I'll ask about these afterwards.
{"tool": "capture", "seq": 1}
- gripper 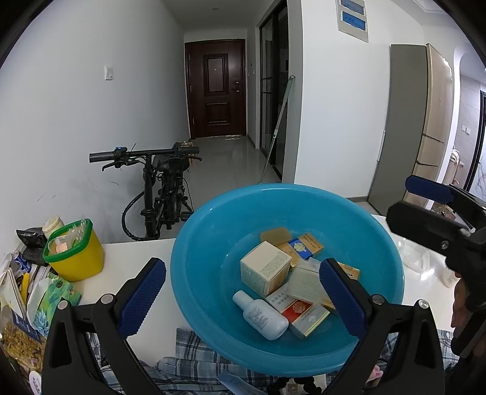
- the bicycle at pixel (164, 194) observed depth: 111 centimetres
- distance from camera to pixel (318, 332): 21 centimetres
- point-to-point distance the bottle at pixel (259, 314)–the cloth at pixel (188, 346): 12 centimetres
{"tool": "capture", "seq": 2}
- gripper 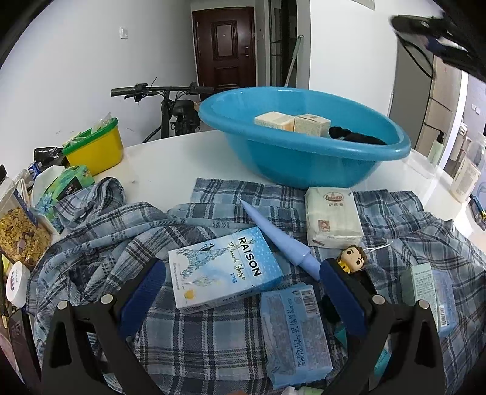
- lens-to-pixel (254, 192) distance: 24 centimetres
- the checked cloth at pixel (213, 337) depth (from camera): 12 centimetres
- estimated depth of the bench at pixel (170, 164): 31 centimetres
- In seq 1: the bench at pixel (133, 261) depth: 33 centimetres
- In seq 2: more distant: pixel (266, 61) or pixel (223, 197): pixel (266, 61)
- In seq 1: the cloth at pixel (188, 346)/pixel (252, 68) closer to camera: the cloth at pixel (188, 346)
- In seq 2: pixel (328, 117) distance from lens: 36 centimetres
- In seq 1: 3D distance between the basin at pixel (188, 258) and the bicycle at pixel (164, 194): 98 centimetres
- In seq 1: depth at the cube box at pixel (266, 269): 26 centimetres
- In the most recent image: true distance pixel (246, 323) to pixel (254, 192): 16 centimetres
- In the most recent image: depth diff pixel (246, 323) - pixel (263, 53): -224 centimetres
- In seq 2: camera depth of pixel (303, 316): 11 centimetres
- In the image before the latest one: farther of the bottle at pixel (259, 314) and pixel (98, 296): pixel (98, 296)
